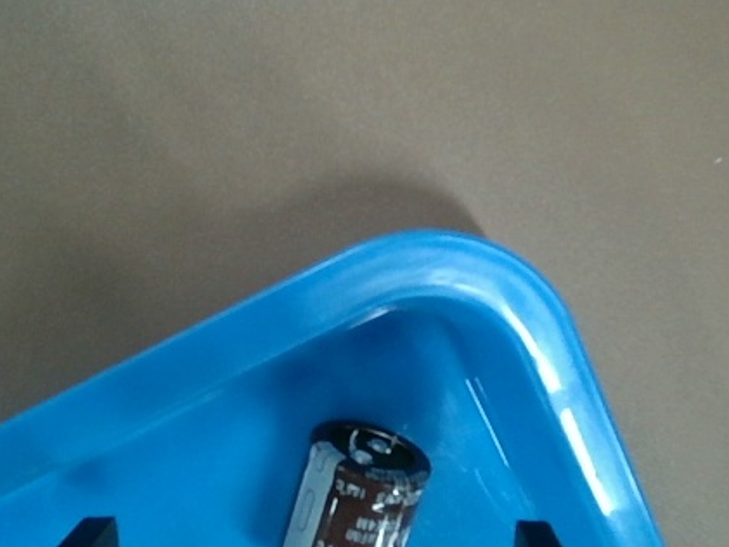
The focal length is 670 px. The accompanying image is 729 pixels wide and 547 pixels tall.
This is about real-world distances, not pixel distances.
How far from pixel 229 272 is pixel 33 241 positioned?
0.150 feet

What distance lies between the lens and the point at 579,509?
15.9cm

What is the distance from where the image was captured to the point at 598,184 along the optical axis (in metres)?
0.17

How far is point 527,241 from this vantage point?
6.66 inches

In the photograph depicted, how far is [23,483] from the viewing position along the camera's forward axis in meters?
0.14

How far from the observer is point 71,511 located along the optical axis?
0.548 ft

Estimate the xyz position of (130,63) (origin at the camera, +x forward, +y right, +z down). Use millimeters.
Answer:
(150, -52, -47)

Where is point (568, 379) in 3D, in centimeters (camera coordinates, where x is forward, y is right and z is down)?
(14.4, 4.4, 2.3)

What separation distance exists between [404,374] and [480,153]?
0.189ft

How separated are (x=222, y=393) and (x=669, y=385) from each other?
0.392 ft

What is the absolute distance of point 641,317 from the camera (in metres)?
0.18

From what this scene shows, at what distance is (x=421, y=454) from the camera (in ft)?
0.54

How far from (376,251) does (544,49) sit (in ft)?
0.23

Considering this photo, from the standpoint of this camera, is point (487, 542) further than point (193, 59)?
Yes

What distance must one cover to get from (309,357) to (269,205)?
0.126 feet

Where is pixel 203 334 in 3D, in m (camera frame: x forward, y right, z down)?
(0.132, -0.032, 0.012)

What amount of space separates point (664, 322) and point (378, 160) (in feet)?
0.29

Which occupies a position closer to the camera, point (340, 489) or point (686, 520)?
point (340, 489)

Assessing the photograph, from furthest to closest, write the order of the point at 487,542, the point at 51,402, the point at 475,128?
the point at 487,542
the point at 475,128
the point at 51,402

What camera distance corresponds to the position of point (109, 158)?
0.15m

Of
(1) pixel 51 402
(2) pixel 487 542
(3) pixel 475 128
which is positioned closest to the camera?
(1) pixel 51 402

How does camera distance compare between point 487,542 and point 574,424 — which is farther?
point 487,542

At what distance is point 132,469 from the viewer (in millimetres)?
167
